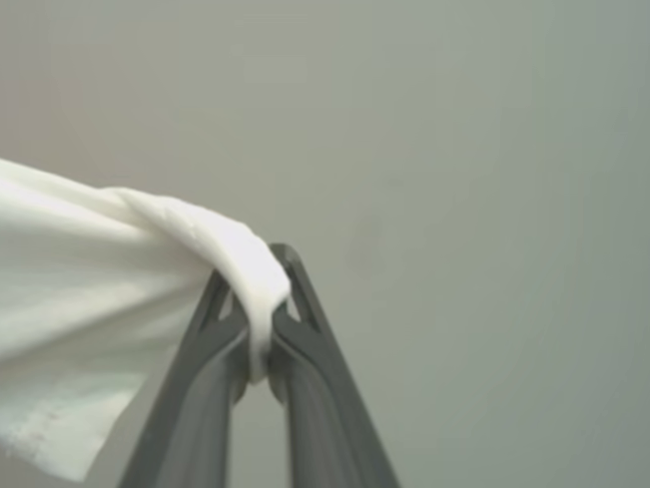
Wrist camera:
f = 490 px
[INFO] point (572, 406) or point (469, 48) in front: Point (469, 48).
[INFO] more remote of point (43, 226) and point (294, 176): Point (294, 176).
[INFO] measured distance point (43, 226) to point (469, 48): 10.3 inches.
[INFO] viewer distance to point (555, 146): 12.7 inches.
[INFO] depth to point (377, 352): 13.8 inches.
[INFO] point (538, 6) camera distance: 11.8 inches.
[INFO] estimated 3D distance, point (572, 406) to point (538, 6): 11.2 inches.
[INFO] distance between point (555, 146) and point (294, 176): 6.4 inches.
